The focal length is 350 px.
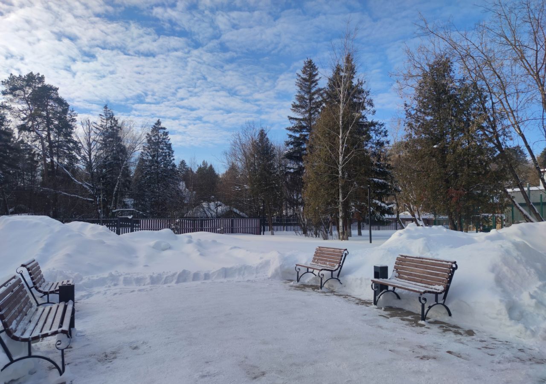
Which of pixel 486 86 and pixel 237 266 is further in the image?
pixel 486 86

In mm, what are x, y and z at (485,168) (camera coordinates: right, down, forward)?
(10184, -1116, 16734)

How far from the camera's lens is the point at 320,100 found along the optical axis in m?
33.8

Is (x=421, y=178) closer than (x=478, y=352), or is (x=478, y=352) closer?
(x=478, y=352)

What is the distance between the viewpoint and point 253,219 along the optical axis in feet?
93.7

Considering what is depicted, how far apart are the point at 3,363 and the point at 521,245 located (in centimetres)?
831

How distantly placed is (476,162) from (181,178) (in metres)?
37.9

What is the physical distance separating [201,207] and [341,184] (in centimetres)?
2610

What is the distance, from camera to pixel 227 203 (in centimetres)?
4453

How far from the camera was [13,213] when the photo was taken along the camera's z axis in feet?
123

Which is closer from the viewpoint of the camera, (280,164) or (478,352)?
(478,352)

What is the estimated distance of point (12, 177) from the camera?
3400cm

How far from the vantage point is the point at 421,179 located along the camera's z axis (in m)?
18.6

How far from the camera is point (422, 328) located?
17.9 feet

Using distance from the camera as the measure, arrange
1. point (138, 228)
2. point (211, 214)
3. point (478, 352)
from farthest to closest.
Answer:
point (211, 214) > point (138, 228) > point (478, 352)

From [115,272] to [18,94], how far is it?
33445 millimetres

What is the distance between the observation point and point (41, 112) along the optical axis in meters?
34.1

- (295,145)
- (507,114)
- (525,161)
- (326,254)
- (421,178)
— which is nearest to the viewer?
(326,254)

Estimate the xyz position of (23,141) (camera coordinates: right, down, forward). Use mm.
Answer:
(-25874, -5201, 36188)

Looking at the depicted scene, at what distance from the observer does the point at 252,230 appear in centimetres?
2852

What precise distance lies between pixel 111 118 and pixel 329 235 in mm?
30784

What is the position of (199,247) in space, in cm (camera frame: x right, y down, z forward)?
(-265, 200, 1265)

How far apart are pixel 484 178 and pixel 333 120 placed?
950 centimetres
